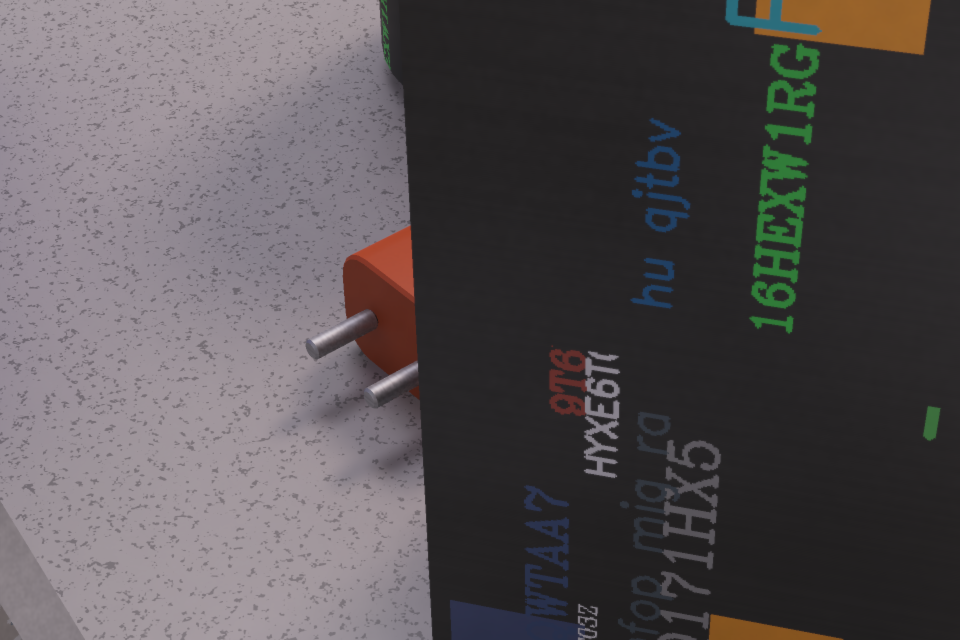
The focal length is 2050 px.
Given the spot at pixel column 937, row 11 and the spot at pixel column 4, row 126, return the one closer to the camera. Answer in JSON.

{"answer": "spot at pixel column 937, row 11"}

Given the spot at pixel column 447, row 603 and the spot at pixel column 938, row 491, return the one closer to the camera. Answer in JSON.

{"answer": "spot at pixel column 938, row 491"}

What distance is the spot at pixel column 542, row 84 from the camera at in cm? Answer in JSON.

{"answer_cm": 27.5}

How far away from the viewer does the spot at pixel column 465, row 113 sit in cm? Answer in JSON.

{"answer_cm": 28.1}

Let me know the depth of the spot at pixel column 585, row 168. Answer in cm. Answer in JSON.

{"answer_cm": 28.1}

